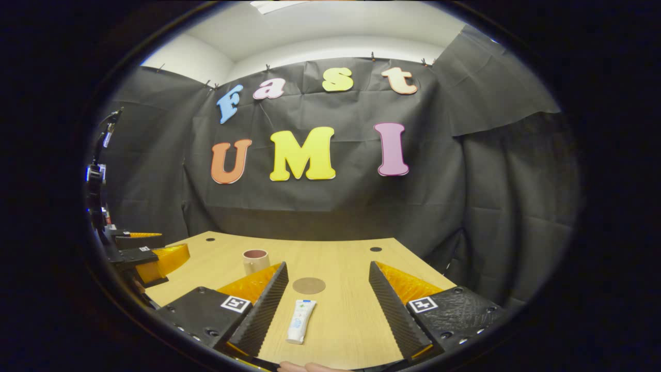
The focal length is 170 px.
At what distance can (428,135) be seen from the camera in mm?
717

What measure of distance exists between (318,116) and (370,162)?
0.44m

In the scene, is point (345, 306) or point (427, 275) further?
point (427, 275)

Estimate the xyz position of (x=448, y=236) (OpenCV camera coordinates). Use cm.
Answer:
(62.1, 28.2, 68.7)

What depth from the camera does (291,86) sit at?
90.8 centimetres

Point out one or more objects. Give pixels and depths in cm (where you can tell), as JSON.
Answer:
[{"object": "round brown coaster", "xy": [309, 285], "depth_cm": 39.5}, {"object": "white toothpaste tube", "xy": [301, 321]}, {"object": "cup", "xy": [255, 260], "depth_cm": 37.9}]

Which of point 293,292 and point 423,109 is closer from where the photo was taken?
point 293,292

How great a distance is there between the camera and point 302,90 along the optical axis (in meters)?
0.90

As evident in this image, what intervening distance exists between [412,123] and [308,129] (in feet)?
1.88

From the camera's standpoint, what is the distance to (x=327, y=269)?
500 millimetres

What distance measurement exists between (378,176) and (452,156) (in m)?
0.45

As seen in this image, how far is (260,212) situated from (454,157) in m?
1.11

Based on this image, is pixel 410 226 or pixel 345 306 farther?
pixel 410 226

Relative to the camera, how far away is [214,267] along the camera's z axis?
423mm

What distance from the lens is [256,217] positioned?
848 millimetres

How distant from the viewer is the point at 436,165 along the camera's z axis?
70.7 cm

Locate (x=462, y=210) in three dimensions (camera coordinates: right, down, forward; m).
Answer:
(0.697, 0.122, 0.668)

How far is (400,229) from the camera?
2.522 ft
